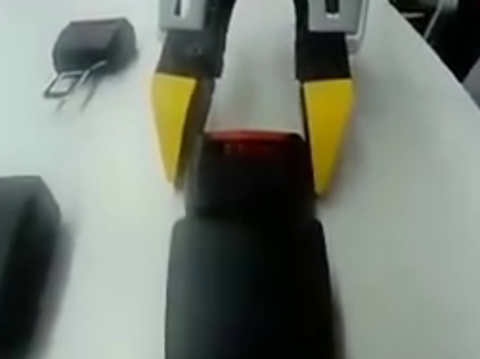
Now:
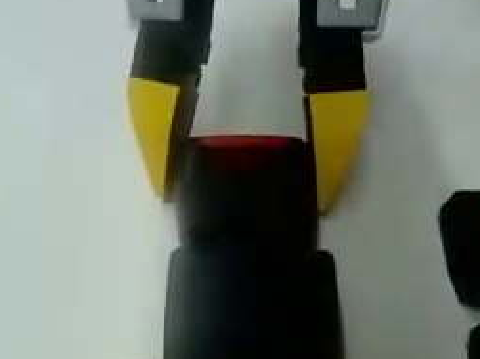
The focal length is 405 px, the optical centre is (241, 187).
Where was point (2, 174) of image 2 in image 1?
out of view
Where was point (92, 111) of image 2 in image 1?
out of view
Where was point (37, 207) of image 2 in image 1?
out of view
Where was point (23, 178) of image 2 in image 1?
out of view
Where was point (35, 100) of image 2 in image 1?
out of view
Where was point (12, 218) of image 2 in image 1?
out of view
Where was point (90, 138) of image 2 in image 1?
out of view
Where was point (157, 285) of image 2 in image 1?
out of view
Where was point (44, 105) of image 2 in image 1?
out of view
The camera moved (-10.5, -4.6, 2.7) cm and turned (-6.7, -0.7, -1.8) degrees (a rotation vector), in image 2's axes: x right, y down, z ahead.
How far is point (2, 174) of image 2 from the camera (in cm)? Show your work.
Same point in image 1: out of view, so can't triangulate
Estimated depth ≈ 17.5 cm
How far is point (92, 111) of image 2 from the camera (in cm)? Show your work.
Same point in image 1: out of view, so can't triangulate
Estimated depth ≈ 20.0 cm
